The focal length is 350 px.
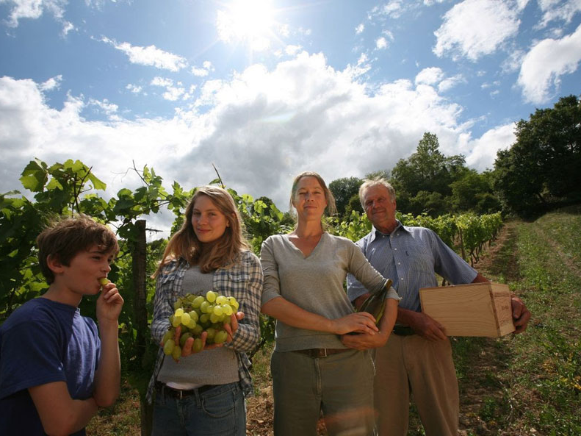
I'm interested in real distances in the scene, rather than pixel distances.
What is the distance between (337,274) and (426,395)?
1272 mm

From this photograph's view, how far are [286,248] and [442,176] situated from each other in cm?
7520

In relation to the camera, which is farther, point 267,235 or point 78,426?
point 267,235

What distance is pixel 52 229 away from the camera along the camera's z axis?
5.31 feet

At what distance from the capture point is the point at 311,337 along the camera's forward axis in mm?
1995

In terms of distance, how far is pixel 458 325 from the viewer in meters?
2.35

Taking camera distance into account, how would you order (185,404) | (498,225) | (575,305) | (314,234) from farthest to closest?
1. (498,225)
2. (575,305)
3. (314,234)
4. (185,404)

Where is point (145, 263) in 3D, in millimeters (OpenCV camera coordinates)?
(-1134, 357, 2738)

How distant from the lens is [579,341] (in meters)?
5.29

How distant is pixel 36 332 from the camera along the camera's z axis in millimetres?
1293

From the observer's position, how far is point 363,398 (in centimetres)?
199

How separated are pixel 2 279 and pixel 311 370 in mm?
1926

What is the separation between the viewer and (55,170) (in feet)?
8.05

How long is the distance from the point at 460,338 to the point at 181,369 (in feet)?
20.4

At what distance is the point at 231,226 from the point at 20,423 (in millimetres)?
1216

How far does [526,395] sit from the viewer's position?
413cm

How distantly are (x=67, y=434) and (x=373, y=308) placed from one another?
5.33 feet

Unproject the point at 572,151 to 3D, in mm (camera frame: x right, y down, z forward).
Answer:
(34179, -8079, 40823)

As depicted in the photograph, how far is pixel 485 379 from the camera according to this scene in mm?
4767

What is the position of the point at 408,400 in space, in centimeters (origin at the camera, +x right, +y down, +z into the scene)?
(90, 139, 261)

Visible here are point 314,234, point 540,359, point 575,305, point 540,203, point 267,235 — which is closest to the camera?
point 314,234

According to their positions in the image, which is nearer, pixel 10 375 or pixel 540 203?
pixel 10 375

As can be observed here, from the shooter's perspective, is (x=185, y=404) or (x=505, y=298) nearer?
(x=185, y=404)
